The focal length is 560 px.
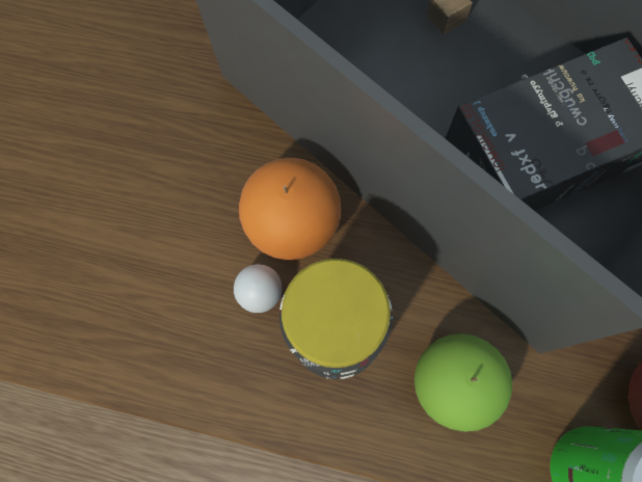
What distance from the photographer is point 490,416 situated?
396 millimetres

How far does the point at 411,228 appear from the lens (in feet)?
1.516

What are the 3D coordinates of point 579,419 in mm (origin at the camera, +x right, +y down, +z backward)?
(205, 141, -445)

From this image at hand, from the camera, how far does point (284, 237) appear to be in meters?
0.427

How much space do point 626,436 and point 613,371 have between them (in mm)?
112

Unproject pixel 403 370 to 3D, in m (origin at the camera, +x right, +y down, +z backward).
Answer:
(0.068, 0.106, -0.459)

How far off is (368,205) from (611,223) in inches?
8.26

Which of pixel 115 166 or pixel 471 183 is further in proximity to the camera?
pixel 115 166

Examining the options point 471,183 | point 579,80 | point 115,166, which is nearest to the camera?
point 471,183

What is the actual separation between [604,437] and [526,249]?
14.7 cm

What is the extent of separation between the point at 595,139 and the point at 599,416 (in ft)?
0.713

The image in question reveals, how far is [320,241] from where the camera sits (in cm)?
44.1

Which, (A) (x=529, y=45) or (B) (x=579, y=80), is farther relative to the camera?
(A) (x=529, y=45)

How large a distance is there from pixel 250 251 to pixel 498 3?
0.343 metres

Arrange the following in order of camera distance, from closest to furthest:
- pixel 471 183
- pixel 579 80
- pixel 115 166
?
pixel 471 183
pixel 579 80
pixel 115 166

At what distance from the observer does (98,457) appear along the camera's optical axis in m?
1.029

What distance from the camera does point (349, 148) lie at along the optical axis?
1.414ft

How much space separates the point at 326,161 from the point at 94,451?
82.3cm

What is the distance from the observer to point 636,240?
0.436m

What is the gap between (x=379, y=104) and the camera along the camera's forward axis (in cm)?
33.8

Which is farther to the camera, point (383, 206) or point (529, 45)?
point (529, 45)

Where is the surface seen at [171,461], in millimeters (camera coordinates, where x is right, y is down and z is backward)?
(-273, 404, -1024)

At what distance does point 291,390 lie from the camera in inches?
18.02
